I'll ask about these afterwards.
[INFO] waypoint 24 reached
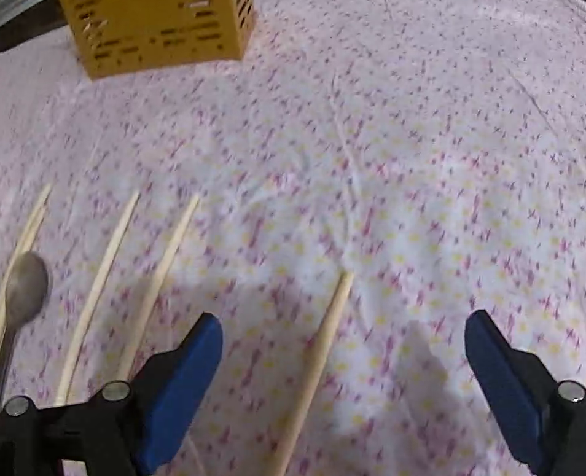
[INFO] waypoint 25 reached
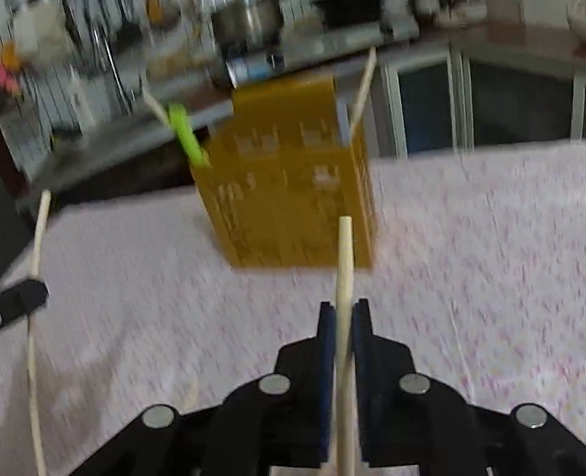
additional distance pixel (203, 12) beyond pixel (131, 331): 94.1cm
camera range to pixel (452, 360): 24.6cm
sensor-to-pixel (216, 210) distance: 35.1cm
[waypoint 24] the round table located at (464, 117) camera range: 21.4cm
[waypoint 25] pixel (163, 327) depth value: 35.2cm
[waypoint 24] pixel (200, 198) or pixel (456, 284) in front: pixel (456, 284)
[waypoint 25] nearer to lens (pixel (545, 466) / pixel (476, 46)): pixel (545, 466)
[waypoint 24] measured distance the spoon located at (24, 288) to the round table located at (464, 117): 28.4cm
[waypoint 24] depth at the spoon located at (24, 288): 17.2cm
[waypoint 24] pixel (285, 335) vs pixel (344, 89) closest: pixel (285, 335)
